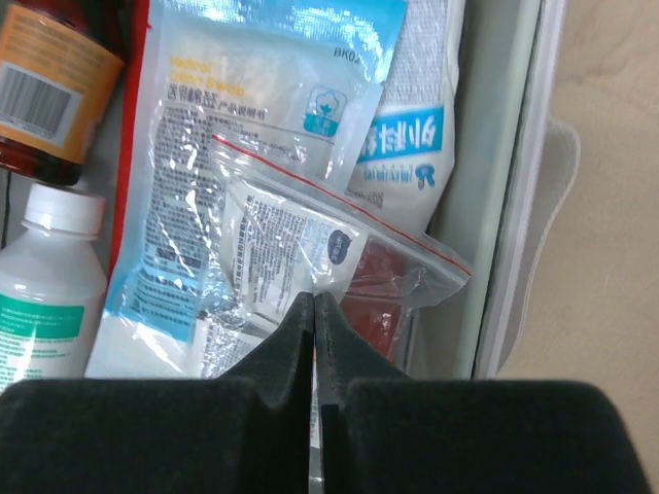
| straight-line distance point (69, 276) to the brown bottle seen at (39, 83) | 0.075 m. |
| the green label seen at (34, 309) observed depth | 0.171 m. |
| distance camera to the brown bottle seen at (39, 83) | 0.166 m. |
